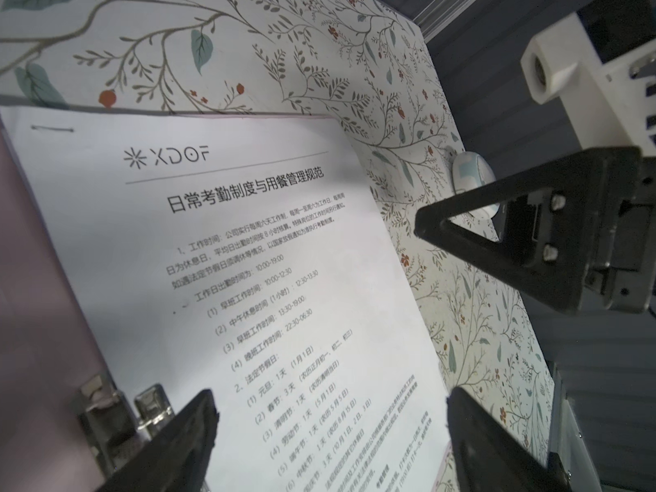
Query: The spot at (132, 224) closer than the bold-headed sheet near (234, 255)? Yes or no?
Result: yes
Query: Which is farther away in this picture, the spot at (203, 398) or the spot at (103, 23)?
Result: the spot at (103, 23)
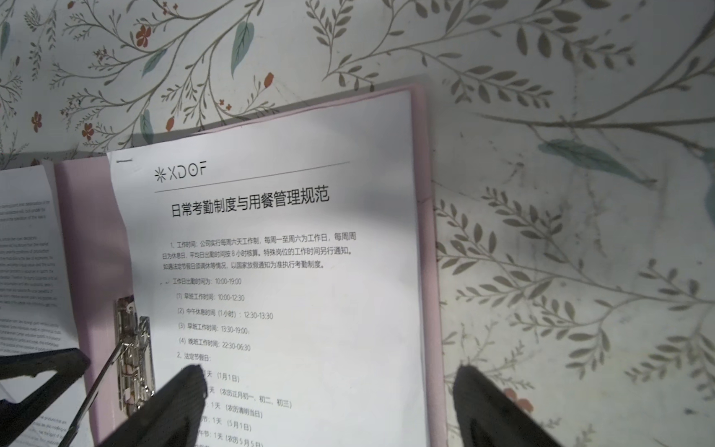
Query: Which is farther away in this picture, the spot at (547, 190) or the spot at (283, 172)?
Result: the spot at (283, 172)
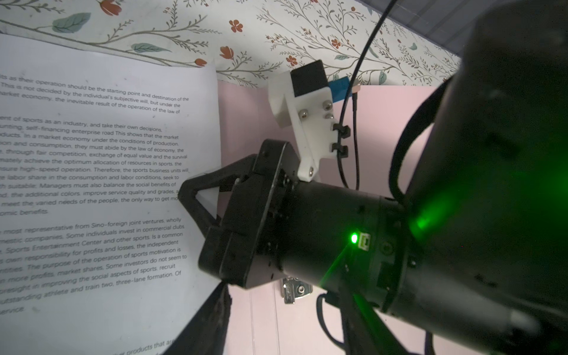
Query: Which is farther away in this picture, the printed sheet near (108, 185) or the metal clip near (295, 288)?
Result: the metal clip
